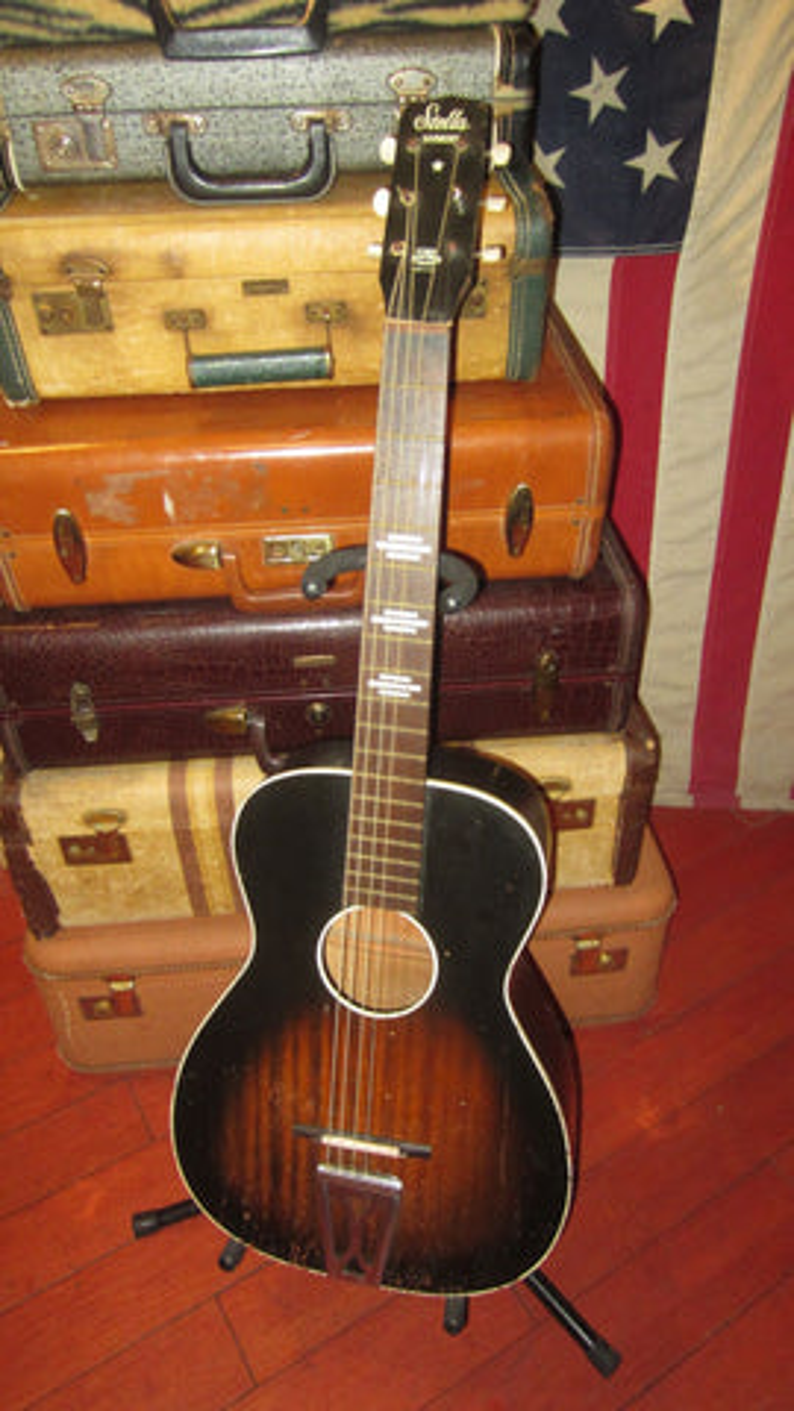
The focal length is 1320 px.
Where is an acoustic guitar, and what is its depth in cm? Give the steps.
Position in the image: (395, 895)
Edge pixels: (377, 1283), (439, 101)
Apparent span = sqrt((439 - 377)^2 + (1283 - 101)^2) = 1184 px
Real span ≈ 94.3 cm
Depth = focal length * real span / apparent span = 1320 * 94.3 / 1184 = 105.1 cm
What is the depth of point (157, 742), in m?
1.202
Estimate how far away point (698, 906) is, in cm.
157.0
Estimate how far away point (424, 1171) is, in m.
1.061
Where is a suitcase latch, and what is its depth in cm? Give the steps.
Position in the image: (77, 130)
Edge pixels: (66, 169), (95, 77)
Apparent span = sqrt((95 - 66)^2 + (169 - 77)^2) = 96 px
Real span ≈ 7.6 cm
Depth = focal length * real span / apparent span = 1320 * 7.6 / 96 = 104.5 cm
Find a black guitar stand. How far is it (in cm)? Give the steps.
Position in the image: (451, 1300)
Edge pixels: (133, 1218), (616, 1353)
Apparent span = sqrt((616 - 133)^2 + (1353 - 1218)^2) = 502 px
Real span ≈ 44.0 cm
Depth = focal length * real span / apparent span = 1320 * 44.0 / 502 = 115.7 cm
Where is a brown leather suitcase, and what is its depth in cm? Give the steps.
Position in the image: (207, 953)
Edge pixels: (42, 995), (666, 936)
Apparent span = sqrt((666 - 42)^2 + (995 - 936)^2) = 627 px
Real span ≈ 62.3 cm
Depth = focal length * real span / apparent span = 1320 * 62.3 / 627 = 131.2 cm
